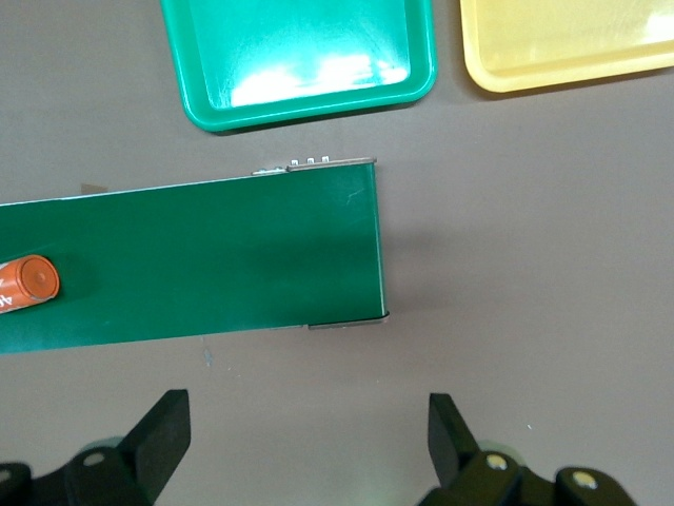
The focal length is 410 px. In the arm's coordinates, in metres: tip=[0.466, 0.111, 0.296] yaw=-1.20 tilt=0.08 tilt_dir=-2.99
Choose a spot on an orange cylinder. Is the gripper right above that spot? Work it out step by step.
Orange cylinder: at (28, 278)
Where the gripper would land: (330, 270)
Offset right in the image ≈ -0.274 m
Offset up in the image ≈ -0.001 m
Image right, in the arm's axes = (cos(yaw), sin(yaw)) = (cos(-1.20), sin(-1.20)) = (0.362, -0.932)
Image up, in the arm's axes = (-sin(yaw), cos(yaw)) = (0.932, 0.362)
Move = offset right × image right + offset up × image up = -0.274 × (0.362, -0.932) + (-0.001) × (0.932, 0.362) = (-0.100, 0.255) m
Goal = tip + move = (0.466, 0.111) + (-0.100, 0.255) = (0.366, 0.366) m
Length of the move = √((-0.100)² + 0.255²) = 0.274 m
Lined up (within 0.02 m)? 0.274 ≥ 0.02, so no
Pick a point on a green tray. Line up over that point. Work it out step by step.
Green tray: at (256, 62)
Where the gripper would land: (330, 270)
Offset right in the image ≈ -0.075 m
Offset up in the image ≈ 0.203 m
Image right, in the arm's axes = (cos(yaw), sin(yaw)) = (cos(-1.20), sin(-1.20)) = (0.362, -0.932)
Image up, in the arm's axes = (-sin(yaw), cos(yaw)) = (0.932, 0.362)
Move = offset right × image right + offset up × image up = -0.075 × (0.362, -0.932) + 0.203 × (0.932, 0.362) = (0.162, 0.143) m
Goal = tip + move = (0.466, 0.111) + (0.162, 0.143) = (0.628, 0.254) m
Length of the move = √(0.162² + 0.143²) = 0.216 m
Lined up already (within 0.02 m)? 0.216 ≥ 0.02, so no
